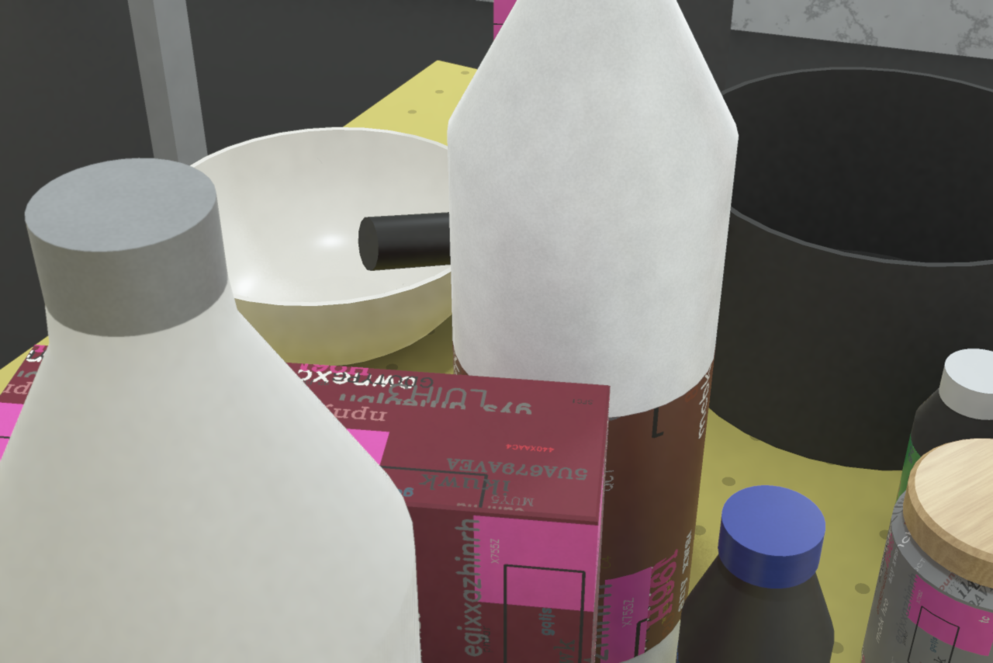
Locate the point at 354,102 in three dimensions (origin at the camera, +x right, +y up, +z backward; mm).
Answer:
(-303, 490, -2898)

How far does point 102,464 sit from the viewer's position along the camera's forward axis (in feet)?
0.725

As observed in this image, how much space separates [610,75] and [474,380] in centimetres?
9.2

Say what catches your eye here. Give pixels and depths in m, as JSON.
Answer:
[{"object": "bowl", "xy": [313, 239], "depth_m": 0.775}]

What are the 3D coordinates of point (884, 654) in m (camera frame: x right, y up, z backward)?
(0.145, -0.120, -0.504)

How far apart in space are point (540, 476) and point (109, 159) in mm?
2508

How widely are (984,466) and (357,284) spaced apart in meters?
0.378

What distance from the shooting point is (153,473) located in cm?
22.1

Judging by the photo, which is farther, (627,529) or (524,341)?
(627,529)

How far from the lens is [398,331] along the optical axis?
25.68 inches

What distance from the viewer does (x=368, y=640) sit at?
9.57 inches

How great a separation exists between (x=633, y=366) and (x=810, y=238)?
0.403 m

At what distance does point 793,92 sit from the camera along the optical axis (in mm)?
728

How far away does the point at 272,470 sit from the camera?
231 millimetres

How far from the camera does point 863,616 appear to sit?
1.834ft

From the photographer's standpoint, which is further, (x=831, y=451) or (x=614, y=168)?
(x=831, y=451)

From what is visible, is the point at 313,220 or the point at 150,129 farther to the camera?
the point at 150,129

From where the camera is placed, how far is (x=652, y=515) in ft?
1.480
